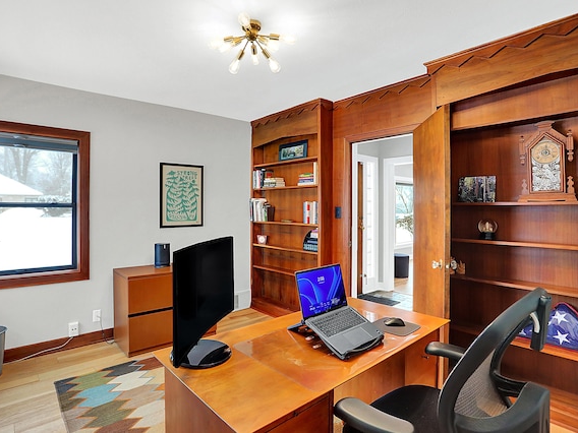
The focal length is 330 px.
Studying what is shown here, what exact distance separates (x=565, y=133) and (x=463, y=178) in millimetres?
690

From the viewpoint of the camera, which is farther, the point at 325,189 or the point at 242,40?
the point at 325,189

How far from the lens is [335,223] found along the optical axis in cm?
373

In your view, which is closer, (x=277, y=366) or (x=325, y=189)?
(x=277, y=366)

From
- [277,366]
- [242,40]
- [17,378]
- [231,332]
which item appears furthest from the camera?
[17,378]

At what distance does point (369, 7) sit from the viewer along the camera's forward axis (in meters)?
1.94

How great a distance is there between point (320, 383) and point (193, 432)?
1.57 feet

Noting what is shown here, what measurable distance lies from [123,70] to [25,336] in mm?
2520

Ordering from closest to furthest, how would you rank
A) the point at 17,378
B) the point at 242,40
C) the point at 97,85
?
the point at 242,40 < the point at 17,378 < the point at 97,85

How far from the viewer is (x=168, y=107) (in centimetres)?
377

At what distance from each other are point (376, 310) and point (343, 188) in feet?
6.03

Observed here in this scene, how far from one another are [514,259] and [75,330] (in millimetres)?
3914

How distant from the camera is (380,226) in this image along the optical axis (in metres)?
5.45

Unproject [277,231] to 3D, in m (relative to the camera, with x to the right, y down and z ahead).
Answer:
(-0.16, 0.20, 4.48)

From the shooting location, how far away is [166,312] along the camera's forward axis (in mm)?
3258

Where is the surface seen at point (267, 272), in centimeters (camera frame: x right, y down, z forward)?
(-31, 77, 459)

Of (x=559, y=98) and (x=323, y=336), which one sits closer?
(x=323, y=336)

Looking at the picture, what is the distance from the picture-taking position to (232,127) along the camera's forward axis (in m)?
4.35

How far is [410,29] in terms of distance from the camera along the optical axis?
2.19 metres

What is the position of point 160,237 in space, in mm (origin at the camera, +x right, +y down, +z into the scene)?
(-1461, 236, 3743)

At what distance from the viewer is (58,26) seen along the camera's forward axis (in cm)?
209

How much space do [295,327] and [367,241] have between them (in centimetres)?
379

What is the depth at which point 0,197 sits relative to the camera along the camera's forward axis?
2927 millimetres
